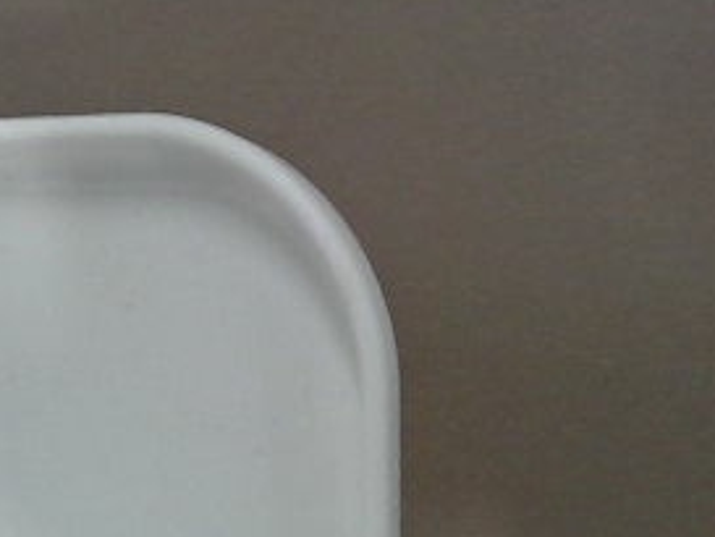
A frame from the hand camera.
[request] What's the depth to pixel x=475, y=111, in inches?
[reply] I'd estimate 7.8 in.
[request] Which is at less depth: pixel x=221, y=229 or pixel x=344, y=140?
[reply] That would be pixel x=221, y=229.
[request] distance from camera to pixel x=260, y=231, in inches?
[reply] 6.3 in.
